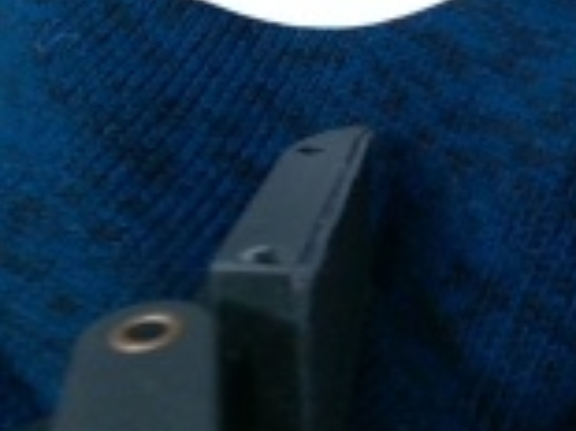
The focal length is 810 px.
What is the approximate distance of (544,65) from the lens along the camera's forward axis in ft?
0.245

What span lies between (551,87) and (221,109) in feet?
0.127

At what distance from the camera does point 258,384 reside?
0.068 metres

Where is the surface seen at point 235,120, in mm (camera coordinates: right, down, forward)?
(-5, -11, 95)

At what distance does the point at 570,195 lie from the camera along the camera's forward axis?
0.072 m

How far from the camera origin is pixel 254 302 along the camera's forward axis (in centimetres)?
6.7

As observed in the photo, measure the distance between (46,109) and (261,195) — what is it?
37 mm

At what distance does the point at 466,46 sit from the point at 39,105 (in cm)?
5.2

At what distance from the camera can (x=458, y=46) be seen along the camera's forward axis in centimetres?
8.2

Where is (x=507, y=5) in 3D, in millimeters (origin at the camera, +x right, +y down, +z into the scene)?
(25, -24, 90)

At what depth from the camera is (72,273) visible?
0.302 feet

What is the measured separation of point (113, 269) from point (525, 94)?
0.047m

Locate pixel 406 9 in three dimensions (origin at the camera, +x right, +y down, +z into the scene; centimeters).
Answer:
(1.5, -2.5, 9.8)

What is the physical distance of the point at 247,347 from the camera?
0.222ft

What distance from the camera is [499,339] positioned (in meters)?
0.076

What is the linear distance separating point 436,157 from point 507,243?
1.2 centimetres

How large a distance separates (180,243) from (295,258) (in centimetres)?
2.7

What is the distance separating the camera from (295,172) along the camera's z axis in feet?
0.264
